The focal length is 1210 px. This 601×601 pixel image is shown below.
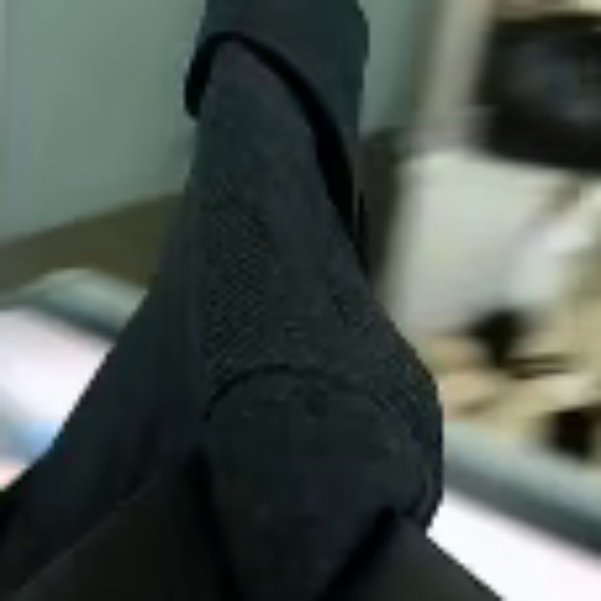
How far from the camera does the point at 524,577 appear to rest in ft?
3.298

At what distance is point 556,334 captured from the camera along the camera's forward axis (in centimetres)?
182.9

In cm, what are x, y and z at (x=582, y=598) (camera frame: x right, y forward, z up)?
(22.7, 98.4, -24.1)

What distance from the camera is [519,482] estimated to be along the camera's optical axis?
1158mm

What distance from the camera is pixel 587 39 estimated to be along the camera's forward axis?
2.098 metres

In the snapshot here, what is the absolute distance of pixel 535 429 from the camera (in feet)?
5.577

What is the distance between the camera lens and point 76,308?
1.502 meters

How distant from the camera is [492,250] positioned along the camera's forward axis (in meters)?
2.230

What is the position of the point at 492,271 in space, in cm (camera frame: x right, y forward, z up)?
(35.2, 223.8, 5.3)

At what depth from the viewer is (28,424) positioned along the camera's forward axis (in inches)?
46.96

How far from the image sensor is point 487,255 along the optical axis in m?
2.236

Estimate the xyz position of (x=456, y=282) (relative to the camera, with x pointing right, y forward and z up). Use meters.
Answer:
(0.289, 2.267, 0.034)
